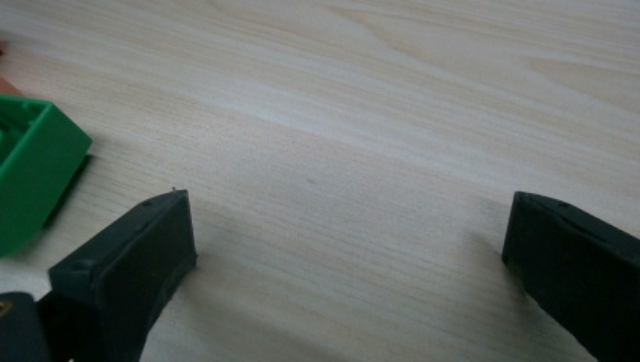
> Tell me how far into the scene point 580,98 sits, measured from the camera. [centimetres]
12.5 centimetres.
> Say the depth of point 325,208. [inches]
4.1 inches.
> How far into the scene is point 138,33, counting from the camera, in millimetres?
144 millimetres.
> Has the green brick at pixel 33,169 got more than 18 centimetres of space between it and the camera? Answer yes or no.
No.
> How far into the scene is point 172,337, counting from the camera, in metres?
0.088 metres.
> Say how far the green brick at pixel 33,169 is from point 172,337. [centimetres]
6.0 centimetres.
